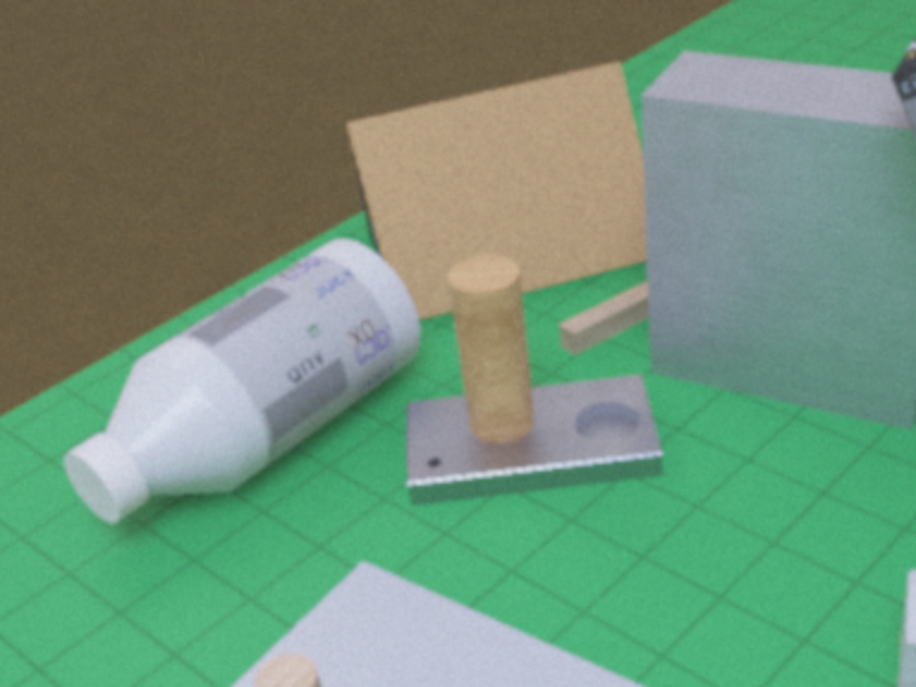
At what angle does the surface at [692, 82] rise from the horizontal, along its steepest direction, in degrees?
0
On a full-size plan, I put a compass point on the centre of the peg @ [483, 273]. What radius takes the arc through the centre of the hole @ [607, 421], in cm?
4
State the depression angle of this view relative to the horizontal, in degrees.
34
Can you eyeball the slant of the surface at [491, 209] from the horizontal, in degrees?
57
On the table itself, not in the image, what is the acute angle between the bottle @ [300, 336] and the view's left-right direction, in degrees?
48
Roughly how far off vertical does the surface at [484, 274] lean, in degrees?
90
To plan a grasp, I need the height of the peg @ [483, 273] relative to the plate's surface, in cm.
7
